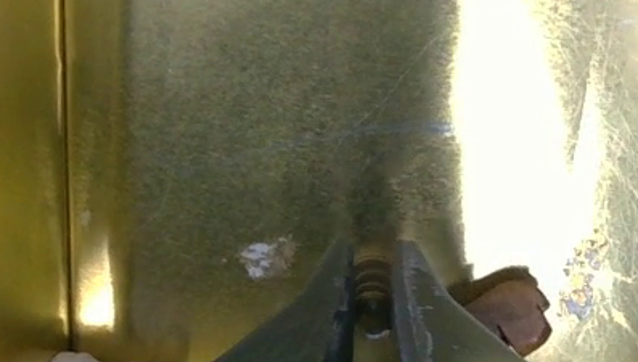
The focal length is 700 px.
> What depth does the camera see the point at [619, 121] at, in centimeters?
15.8 cm.
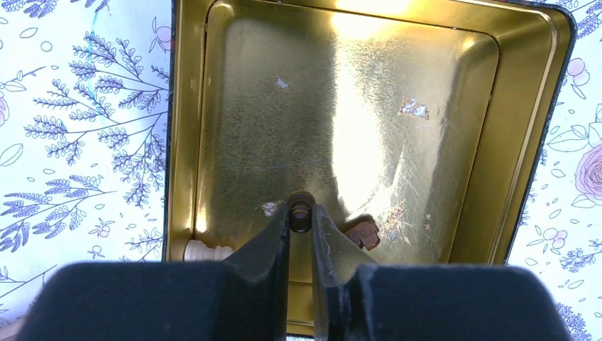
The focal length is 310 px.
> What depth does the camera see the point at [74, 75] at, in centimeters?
17.9 cm.
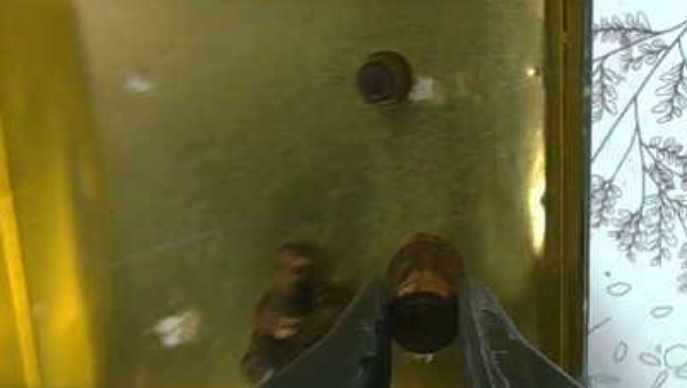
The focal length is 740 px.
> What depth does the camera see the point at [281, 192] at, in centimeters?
22.5 cm.
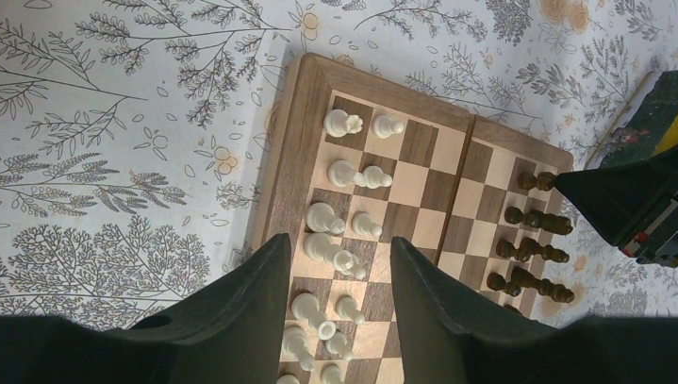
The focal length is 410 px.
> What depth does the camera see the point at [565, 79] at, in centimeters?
40.2 cm.
